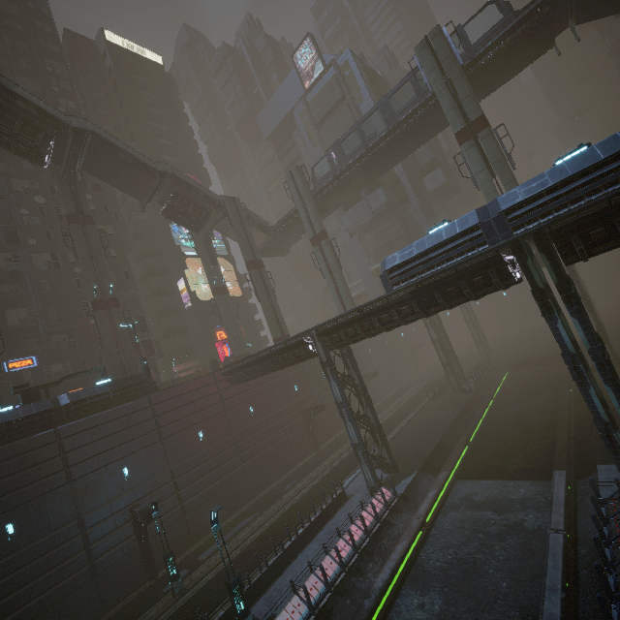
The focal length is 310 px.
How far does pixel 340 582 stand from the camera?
1476 cm

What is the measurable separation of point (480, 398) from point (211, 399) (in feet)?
92.1

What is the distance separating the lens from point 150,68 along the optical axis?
2056 inches

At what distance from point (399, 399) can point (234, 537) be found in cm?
2746

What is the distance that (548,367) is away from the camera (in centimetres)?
3644

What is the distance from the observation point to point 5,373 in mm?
28031

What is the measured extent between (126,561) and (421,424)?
26.0 metres

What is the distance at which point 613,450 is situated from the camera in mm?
12953

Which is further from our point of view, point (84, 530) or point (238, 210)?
point (238, 210)

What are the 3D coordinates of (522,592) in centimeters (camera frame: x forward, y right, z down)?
(1221, 838, 1112)

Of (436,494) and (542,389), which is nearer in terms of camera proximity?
(436,494)

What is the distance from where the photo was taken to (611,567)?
412 inches

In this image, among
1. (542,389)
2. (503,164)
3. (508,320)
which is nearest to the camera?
(503,164)

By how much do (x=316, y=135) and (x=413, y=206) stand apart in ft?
65.6

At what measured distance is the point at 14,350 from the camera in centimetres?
2898

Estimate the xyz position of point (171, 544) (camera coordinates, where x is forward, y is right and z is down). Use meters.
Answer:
(22.98, -10.24, 17.42)

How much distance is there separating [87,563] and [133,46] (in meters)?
68.1

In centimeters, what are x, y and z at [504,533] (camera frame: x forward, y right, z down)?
(1535, 962, 1106)

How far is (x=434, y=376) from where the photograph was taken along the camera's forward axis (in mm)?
48875

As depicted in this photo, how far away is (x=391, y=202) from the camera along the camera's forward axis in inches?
1586

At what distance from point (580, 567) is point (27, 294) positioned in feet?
148

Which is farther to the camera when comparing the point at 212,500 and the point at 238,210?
the point at 238,210

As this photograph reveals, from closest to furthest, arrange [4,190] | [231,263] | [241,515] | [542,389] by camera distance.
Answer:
1. [241,515]
2. [542,389]
3. [4,190]
4. [231,263]
